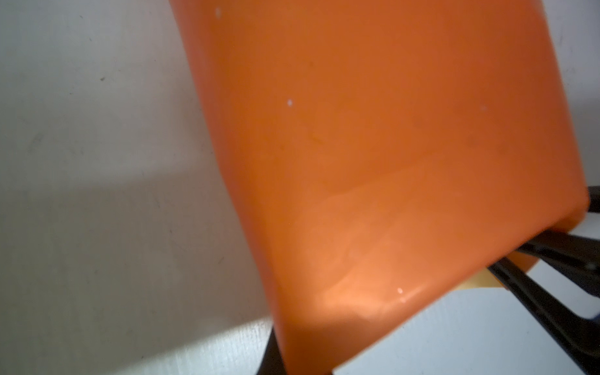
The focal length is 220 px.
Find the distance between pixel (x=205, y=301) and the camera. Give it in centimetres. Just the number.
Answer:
11.7
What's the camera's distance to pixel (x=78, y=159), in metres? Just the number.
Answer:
0.102
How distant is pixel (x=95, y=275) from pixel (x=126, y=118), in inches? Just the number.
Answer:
2.9
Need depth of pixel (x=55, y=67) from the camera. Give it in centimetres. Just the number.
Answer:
10.1
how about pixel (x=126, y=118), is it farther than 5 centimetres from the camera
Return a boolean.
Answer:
true
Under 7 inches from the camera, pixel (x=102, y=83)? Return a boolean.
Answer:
true
